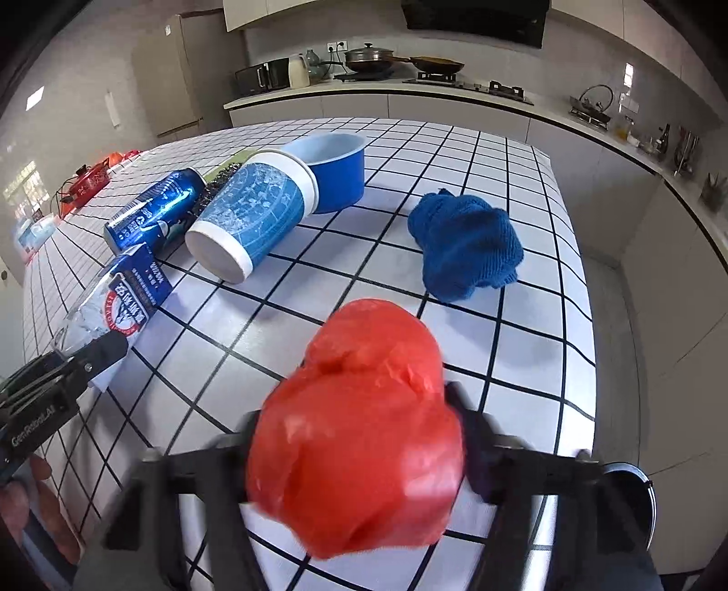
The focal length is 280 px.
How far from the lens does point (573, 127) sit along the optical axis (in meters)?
0.85

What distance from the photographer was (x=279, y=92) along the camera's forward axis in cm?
133.1

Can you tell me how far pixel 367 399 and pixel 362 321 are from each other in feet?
0.12

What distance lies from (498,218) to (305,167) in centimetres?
13.4

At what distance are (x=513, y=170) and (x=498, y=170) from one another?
0.078 ft

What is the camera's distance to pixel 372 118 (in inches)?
16.21

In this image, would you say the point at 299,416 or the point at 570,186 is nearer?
the point at 299,416

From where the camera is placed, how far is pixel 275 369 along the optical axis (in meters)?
0.14

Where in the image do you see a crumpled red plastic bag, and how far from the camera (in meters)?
[360, 432], 0.067 meters

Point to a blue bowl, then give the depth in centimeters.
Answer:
(332, 168), 19.0 centimeters

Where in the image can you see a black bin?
(633, 505)

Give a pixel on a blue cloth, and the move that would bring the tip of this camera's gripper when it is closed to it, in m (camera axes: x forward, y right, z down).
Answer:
(469, 246), offset (-0.010, 0.046, -0.067)

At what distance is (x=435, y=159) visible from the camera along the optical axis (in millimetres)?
284

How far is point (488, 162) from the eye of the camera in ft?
0.93

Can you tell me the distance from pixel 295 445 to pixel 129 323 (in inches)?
6.36

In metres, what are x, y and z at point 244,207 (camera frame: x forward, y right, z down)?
(0.150, -0.074, -0.064)

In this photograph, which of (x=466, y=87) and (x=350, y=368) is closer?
(x=350, y=368)

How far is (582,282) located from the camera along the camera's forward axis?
0.17 m

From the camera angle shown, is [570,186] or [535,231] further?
[570,186]

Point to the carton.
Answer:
(118,300)

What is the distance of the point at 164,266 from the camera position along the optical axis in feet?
0.66

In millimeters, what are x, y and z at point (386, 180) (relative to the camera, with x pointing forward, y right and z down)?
(251, 19, -129)
